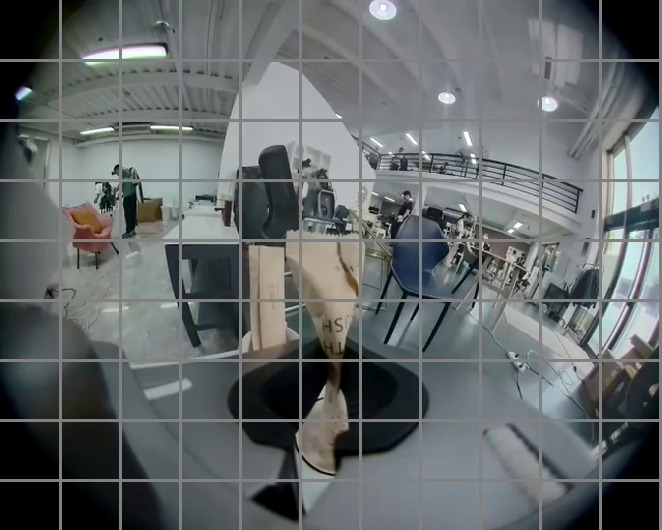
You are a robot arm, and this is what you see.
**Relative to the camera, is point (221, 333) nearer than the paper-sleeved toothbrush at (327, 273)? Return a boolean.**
False

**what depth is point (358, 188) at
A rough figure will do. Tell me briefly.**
Point (358, 188) sits about 4.3 m away.

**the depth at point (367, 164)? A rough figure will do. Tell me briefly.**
About 4.1 m.

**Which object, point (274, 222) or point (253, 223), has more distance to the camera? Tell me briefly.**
Looks like point (253, 223).

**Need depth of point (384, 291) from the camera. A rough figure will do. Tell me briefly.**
1.2 m from the camera.

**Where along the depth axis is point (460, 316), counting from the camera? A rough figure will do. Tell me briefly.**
I'd say 1.4 m.

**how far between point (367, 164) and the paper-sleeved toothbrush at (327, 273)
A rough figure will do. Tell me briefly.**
About 5.1 m.

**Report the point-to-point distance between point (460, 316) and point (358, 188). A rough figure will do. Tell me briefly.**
That's roughly 4.0 m.

